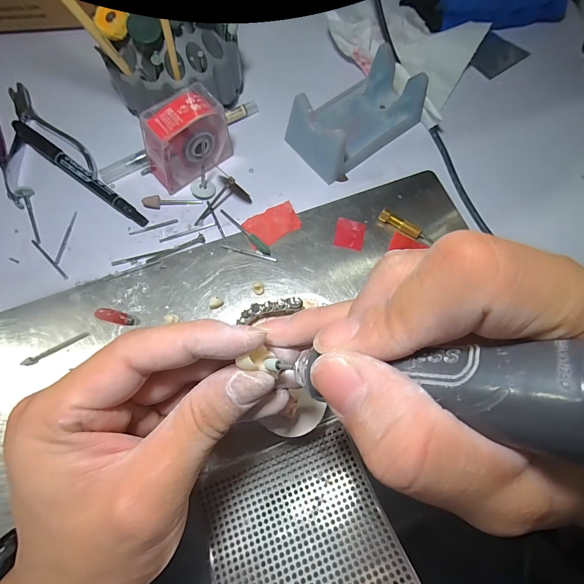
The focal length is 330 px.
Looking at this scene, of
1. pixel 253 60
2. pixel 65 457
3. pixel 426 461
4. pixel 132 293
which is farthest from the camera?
pixel 253 60

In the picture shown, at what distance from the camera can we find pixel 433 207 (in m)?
0.270

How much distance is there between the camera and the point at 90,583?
11.2 cm

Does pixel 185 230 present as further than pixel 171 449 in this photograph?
Yes

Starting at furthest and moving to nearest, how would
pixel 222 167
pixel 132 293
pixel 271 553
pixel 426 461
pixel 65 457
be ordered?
pixel 222 167 → pixel 132 293 → pixel 271 553 → pixel 65 457 → pixel 426 461

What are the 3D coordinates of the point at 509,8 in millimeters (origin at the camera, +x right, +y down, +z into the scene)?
(211, -276, 325)

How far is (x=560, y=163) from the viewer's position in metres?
0.289

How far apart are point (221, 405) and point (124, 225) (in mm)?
193

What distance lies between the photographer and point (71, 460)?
117 mm

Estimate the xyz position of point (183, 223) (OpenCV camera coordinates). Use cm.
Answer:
(-8.5, -5.4, 26.4)

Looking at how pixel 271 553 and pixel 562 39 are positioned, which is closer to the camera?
pixel 271 553

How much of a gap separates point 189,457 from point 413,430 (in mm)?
84

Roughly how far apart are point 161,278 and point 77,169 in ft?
0.370

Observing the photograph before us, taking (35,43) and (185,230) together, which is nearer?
(185,230)

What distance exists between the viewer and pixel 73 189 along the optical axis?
0.267 m

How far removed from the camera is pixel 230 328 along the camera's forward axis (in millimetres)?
120

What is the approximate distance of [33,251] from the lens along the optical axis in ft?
0.832

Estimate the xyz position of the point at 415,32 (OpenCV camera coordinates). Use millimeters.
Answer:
(119, -250, 322)

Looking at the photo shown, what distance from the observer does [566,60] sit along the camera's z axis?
1.066ft

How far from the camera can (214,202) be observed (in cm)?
26.8

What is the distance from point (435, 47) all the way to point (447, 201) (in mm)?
160

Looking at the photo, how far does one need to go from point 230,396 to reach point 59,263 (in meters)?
0.204

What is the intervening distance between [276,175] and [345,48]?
13.8cm
